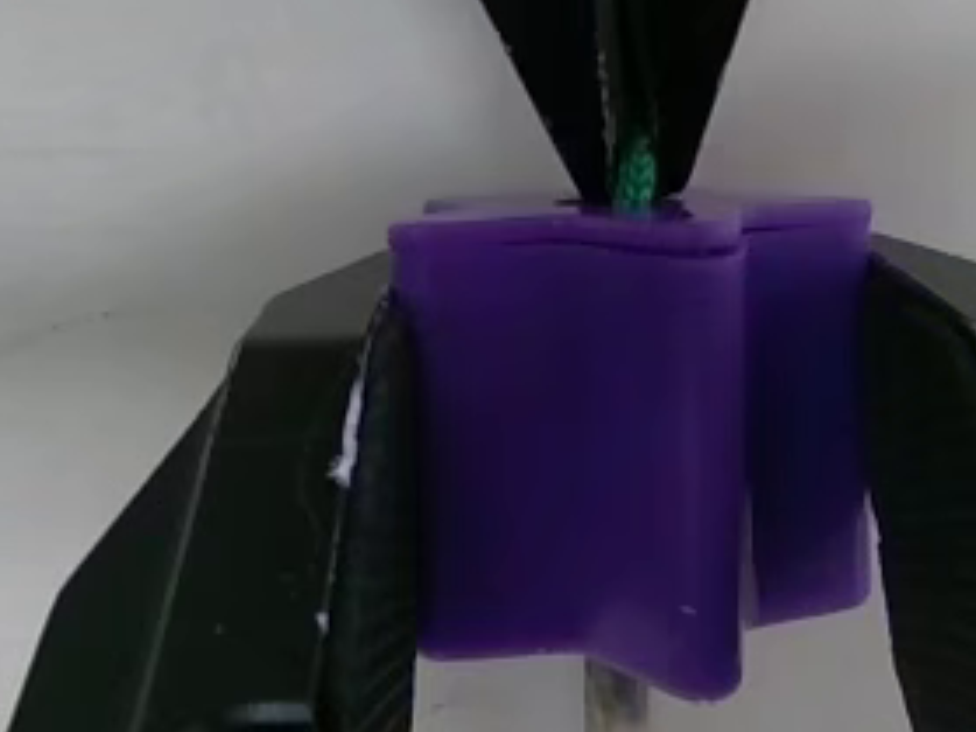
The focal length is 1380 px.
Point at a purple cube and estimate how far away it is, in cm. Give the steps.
Position in the image: (589, 429)
Endpoints: (631, 215), (631, 674)
Span in the image = 674 - 215 = 459 px
True span ≈ 2.9 cm
Distance from the camera = focal length * true span / span in the image = 1380 * 2.9 / 459 = 8.7 cm
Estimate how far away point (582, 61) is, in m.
0.088
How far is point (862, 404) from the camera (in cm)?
8.9
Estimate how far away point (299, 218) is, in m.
0.105
